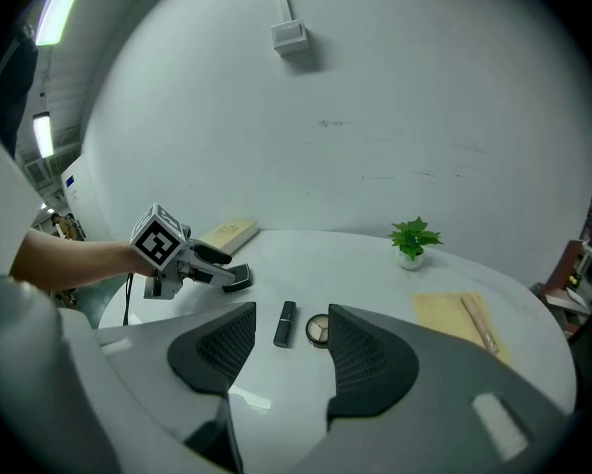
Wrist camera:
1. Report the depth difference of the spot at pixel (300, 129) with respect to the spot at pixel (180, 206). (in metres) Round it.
-0.26 metres
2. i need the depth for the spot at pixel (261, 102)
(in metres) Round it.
0.34 metres
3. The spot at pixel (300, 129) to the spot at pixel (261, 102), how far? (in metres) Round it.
0.14 metres
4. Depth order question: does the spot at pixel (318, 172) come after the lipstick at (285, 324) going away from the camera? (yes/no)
Yes
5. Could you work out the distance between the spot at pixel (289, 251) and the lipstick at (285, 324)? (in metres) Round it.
0.23 metres
